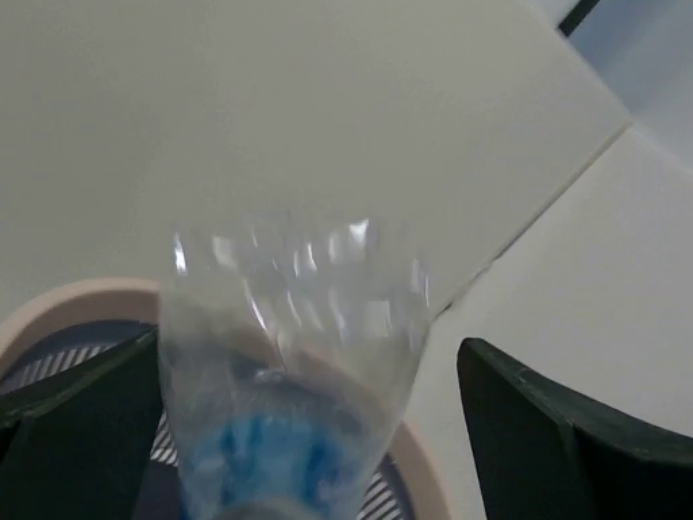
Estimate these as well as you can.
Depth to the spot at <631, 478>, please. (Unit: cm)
Close to 6.4 centimeters.
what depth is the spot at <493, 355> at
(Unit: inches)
4.9 inches, roughly.
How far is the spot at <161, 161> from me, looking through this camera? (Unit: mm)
Close to 386 millimeters.
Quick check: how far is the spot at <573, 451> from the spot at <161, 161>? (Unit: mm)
Somewhere around 365 millimeters.
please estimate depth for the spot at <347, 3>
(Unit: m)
Somewhere near 0.372 meters.
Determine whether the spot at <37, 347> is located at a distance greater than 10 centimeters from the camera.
Yes.
